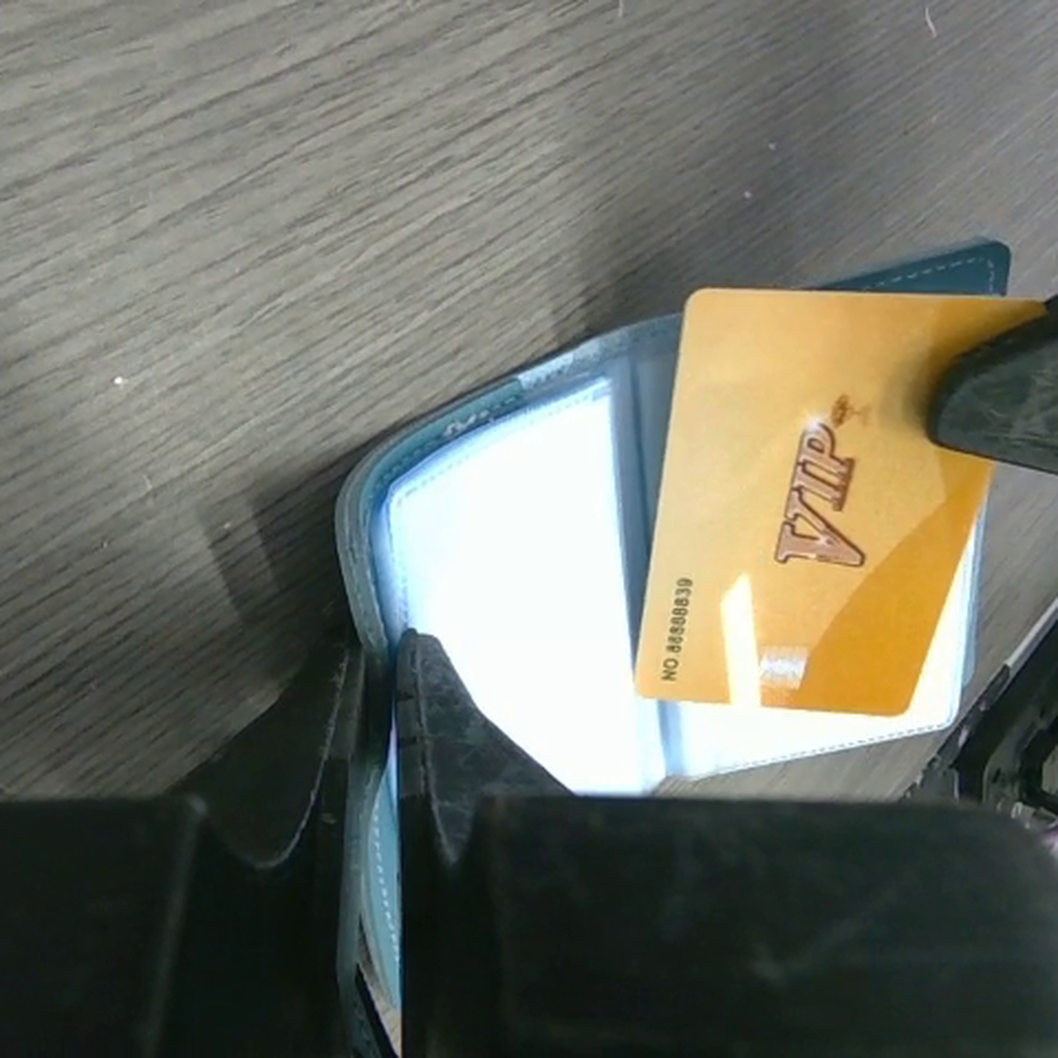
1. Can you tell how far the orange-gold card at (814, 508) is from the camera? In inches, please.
about 6.5 inches
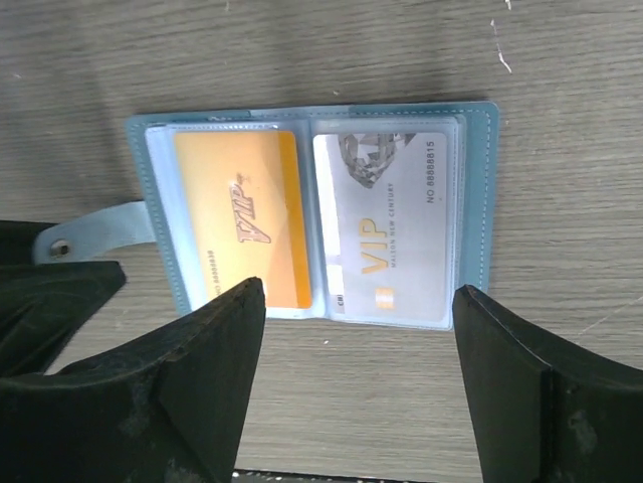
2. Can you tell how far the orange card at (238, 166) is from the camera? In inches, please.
about 7.3 inches
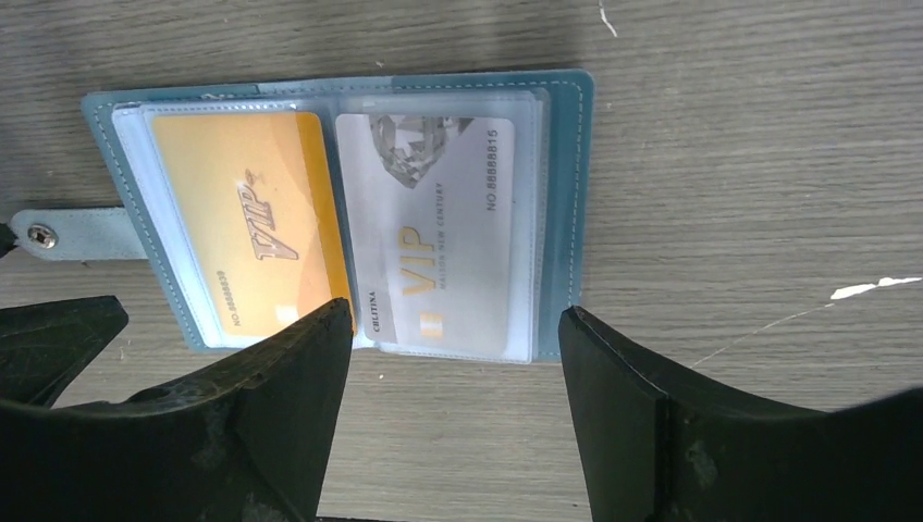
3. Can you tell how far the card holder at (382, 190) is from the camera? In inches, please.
about 5.9 inches
